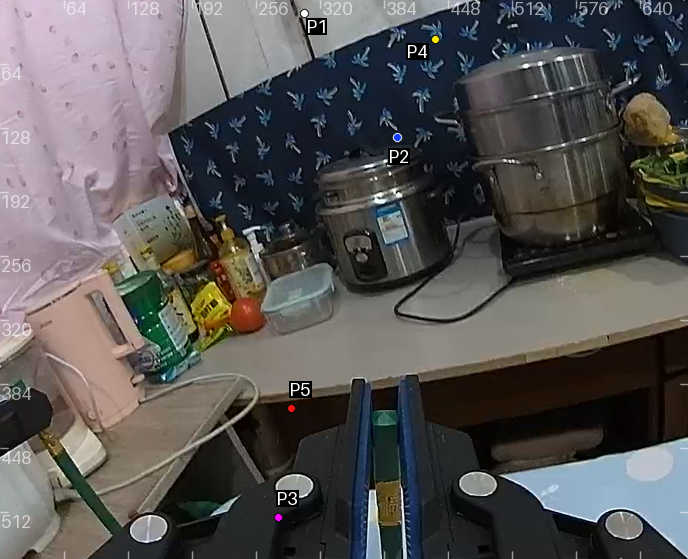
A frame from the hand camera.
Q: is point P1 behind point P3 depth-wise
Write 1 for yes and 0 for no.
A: 1
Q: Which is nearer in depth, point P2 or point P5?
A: point P5
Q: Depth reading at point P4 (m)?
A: 0.964 metres
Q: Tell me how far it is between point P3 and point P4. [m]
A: 1.092 metres
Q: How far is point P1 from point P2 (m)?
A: 0.445 metres
